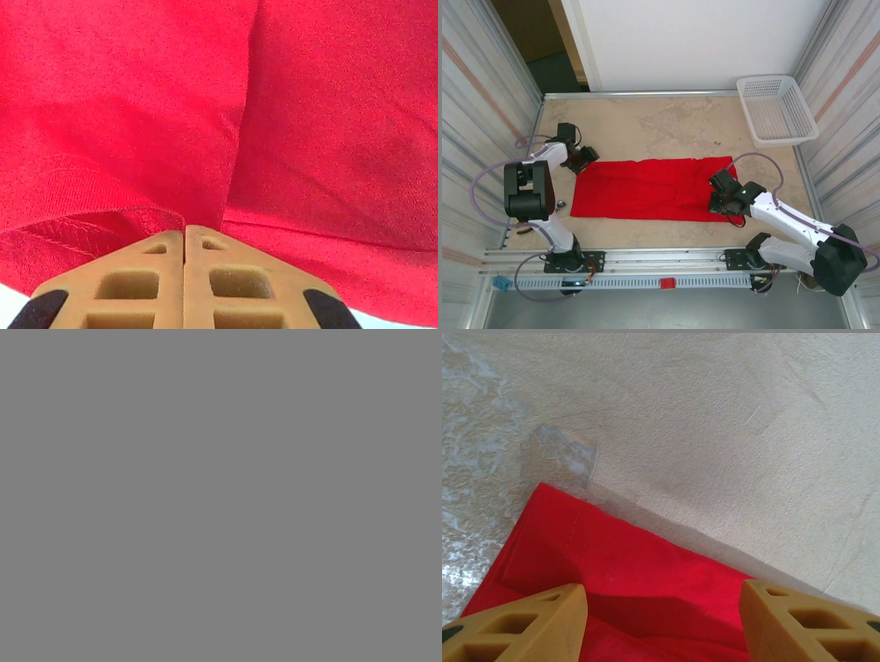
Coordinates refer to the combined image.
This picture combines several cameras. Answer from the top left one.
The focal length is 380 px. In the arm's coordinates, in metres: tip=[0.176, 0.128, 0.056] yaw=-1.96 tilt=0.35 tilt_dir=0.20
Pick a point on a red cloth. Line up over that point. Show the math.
Red cloth: at (118, 54)
Where the gripper would land: (204, 202)
Gap right in the image ~ -0.028 m
Gap up in the image ~ 0.046 m
Image right, in the arm's axes = (cos(yaw), sin(yaw)) = (cos(-1.96), sin(-1.96)) = (-0.379, -0.925)
Image up, in the arm's axes = (-sin(yaw), cos(yaw)) = (0.925, -0.379)
Move = gap right * image right + gap up * image up = -0.028 * (-0.379, -0.925) + 0.046 * (0.925, -0.379) = (0.053, 0.008) m
Target = tip + move = (0.176, 0.128) + (0.053, 0.008) = (0.229, 0.136) m
Distance to move = sqrt(0.053**2 + 0.008**2) = 0.054 m
Already lined up (within 0.02 m)? 0.054 >= 0.02, so no
